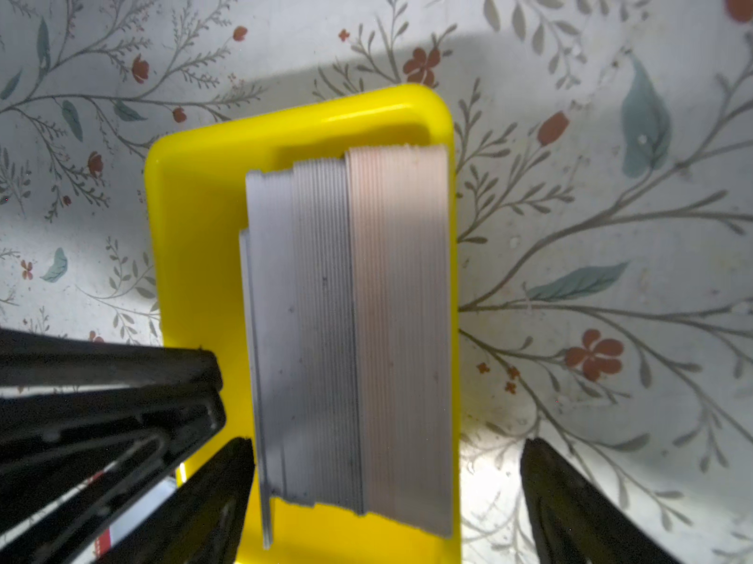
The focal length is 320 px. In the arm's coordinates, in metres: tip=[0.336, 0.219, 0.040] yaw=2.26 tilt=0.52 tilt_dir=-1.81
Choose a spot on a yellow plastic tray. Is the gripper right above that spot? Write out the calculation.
Yellow plastic tray: pixel (197, 220)
Going straight down, the gripper lands at: (385, 455)
Gap right in the picture ≈ -0.066 m
Gap up in the picture ≈ 0.067 m
Picture right, in the arm's axes = (cos(yaw), sin(yaw)) = (cos(2.26), sin(2.26)) = (-0.636, 0.772)
Picture up, in the arm's axes = (-sin(yaw), cos(yaw)) = (-0.772, -0.636)
Move = gap right × picture right + gap up × picture up = -0.066 × (-0.636, 0.772) + 0.067 × (-0.772, -0.636) = (-0.010, -0.094) m
Goal = tip + move = (0.336, 0.219) + (-0.010, -0.094) = (0.326, 0.125) m
Distance to move = √((-0.010)² + (-0.094)²) = 0.095 m
Lined up (within 0.02 m)? 0.095 ≥ 0.02, so no
